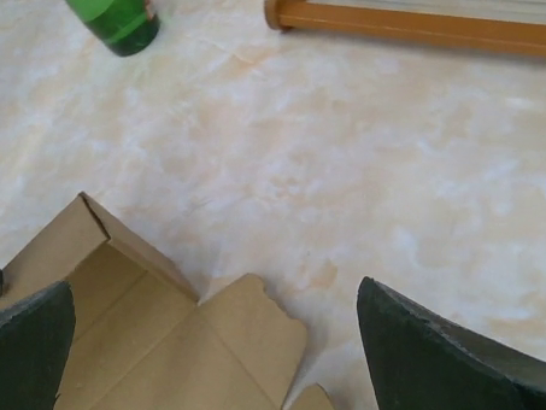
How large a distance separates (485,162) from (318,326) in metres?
0.145

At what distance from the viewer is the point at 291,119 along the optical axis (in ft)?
1.201

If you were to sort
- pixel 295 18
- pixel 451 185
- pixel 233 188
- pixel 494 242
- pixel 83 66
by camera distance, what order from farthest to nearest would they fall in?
pixel 83 66 > pixel 295 18 > pixel 233 188 > pixel 451 185 > pixel 494 242

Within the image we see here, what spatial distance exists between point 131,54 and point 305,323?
1.056 ft

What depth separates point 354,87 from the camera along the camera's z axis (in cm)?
36.2

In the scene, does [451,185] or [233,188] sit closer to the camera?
[451,185]

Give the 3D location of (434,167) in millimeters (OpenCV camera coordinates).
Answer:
(103, -24, 314)

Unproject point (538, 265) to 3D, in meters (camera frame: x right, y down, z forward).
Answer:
(0.144, 0.034, 0.269)

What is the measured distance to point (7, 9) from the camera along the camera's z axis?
59.0 cm

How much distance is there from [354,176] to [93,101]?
0.896ft

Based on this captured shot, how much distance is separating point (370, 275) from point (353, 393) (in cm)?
7.0

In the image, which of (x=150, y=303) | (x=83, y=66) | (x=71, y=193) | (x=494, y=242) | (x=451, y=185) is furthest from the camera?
(x=83, y=66)

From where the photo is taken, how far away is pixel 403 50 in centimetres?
36.4

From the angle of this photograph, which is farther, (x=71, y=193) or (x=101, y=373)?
(x=71, y=193)

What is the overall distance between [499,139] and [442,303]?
11.2 cm

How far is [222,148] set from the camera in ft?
1.227

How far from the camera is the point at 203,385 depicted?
11.47 inches

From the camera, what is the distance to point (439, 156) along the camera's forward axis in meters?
0.317

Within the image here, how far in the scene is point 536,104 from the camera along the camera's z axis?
31.3 cm

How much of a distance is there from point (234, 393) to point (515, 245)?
7.27 inches

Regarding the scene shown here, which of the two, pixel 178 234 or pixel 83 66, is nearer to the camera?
pixel 178 234

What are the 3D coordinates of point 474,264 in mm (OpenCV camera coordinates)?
(114, 34, 279)

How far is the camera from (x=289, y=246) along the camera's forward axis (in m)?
0.318
